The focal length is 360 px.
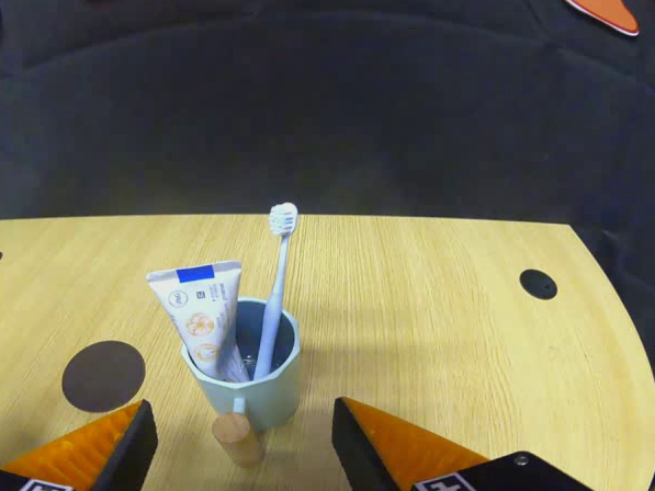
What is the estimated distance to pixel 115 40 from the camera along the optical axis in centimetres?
28.8

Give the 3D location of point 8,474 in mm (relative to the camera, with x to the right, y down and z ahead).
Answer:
(-81, 74, 45)

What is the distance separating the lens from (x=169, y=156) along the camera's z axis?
0.428 m

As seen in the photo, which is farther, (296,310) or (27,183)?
(27,183)

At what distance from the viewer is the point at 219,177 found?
45.8cm

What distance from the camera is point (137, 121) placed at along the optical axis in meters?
0.382

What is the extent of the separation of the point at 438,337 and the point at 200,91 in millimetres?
395

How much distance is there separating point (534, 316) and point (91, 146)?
0.630m

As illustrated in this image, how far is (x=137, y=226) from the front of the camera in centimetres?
49.8

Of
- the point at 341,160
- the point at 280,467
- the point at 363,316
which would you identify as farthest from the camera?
the point at 341,160

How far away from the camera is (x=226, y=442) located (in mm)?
157

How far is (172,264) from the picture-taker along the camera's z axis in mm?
427

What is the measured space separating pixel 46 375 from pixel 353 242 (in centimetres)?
41.5

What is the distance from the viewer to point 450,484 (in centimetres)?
7.1

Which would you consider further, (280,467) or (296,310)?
(296,310)

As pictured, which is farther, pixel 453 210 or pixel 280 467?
pixel 453 210

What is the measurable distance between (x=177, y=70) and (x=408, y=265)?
37.3 cm

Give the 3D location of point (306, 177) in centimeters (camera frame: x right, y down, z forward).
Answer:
(-2.5, -10.1, 45.3)

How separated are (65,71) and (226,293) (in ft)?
1.376

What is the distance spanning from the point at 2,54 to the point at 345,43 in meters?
0.467

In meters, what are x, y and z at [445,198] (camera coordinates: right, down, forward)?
(0.165, -0.071, 0.463)

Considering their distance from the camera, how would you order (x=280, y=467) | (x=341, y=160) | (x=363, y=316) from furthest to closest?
(x=341, y=160) > (x=363, y=316) > (x=280, y=467)

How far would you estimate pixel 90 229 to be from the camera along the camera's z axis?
498 mm
